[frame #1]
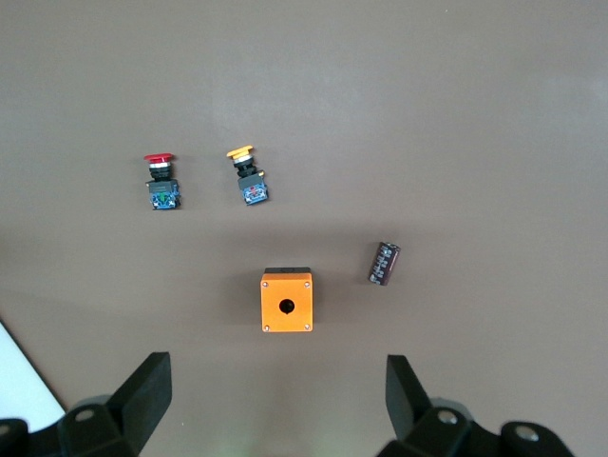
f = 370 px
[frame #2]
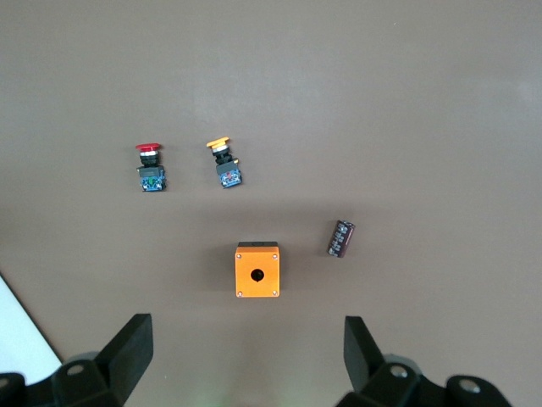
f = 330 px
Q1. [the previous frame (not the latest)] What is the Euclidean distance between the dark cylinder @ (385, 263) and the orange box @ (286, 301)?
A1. They're about 15.6 cm apart.

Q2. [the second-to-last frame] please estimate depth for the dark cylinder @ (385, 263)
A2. It's about 54.8 cm away.

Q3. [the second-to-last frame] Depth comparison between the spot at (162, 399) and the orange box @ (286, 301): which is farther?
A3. The orange box @ (286, 301), it's more distant.

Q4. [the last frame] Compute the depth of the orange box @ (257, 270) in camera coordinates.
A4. About 54.8 cm from the camera.

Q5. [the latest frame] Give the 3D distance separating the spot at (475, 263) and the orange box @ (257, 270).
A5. Just about 41.1 cm.

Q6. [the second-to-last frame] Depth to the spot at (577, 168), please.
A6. It's 55.2 cm away.

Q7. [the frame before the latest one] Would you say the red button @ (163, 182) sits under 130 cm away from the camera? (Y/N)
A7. Y

